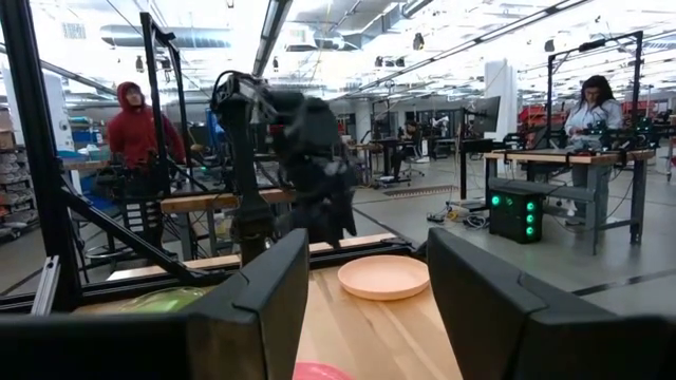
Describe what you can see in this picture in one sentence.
Between the dark fingers of a gripper, a peach plate sits on a wooden tabletop with part of a pink item and a translucent green item nearby, while a black robot arm, workbenches and people are visible in a large workshop behind.
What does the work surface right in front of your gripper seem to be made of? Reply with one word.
Wood
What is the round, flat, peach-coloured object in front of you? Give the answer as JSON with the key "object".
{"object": "plate"}
checking depth order, the point at (21,201) or the point at (600,90) nearer the camera?
the point at (600,90)
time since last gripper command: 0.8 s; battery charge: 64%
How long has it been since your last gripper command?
It has been 0.8 seconds since my last gripper command.
Is the point at (426,101) further back in the scene than the point at (282,247)?
yes
Give me the range from the camera to the point at (619,281). Report lengths in m.
2.29 meters
Is the camera closer to the point at (107,59) than to the peach plate at (385,277)?
no
